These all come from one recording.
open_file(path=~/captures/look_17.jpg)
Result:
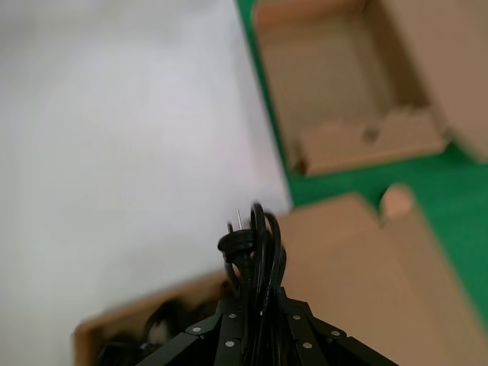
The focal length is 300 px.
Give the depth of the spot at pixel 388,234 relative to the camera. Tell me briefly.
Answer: The spot at pixel 388,234 sits about 35.2 centimetres away.
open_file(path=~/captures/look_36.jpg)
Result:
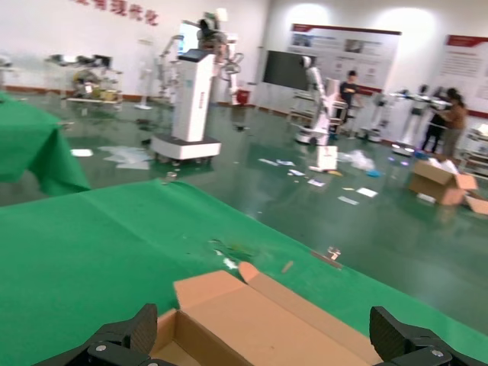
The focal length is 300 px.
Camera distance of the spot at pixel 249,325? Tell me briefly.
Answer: Maybe 41.6 centimetres.
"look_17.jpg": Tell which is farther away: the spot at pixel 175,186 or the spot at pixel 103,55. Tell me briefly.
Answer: The farther one is the spot at pixel 103,55.
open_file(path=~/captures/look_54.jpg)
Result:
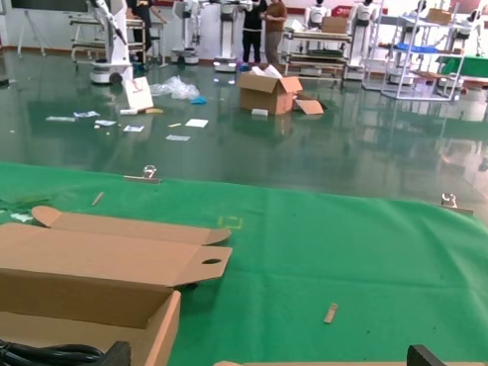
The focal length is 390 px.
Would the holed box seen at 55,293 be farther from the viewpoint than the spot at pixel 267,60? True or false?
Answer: false
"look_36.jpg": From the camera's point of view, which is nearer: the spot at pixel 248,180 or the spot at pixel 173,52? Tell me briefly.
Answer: the spot at pixel 248,180
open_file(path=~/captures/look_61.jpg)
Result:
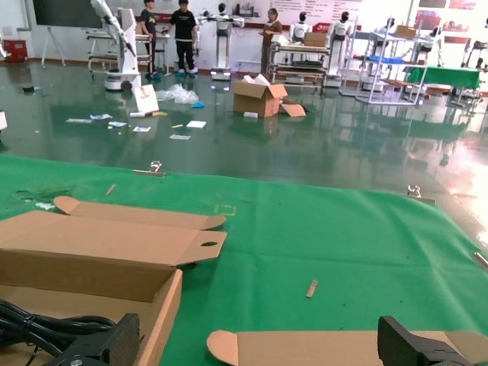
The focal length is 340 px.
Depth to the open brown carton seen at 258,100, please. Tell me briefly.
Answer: Approximately 412.0 centimetres.
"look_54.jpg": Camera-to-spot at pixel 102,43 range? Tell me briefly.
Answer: 573.3 centimetres, roughly.
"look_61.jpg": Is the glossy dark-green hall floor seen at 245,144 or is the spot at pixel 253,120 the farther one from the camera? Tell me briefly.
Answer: The spot at pixel 253,120 sits farther back.
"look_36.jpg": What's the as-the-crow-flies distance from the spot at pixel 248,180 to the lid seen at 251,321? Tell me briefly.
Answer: About 283.6 centimetres.
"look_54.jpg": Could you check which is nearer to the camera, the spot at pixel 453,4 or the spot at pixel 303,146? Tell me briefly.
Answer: Pretty sure it's the spot at pixel 303,146.
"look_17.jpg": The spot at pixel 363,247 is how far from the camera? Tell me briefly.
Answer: Roughly 33.7 centimetres from the viewpoint.
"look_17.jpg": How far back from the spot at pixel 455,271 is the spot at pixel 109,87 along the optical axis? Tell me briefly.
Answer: Looks like 5.7 centimetres.
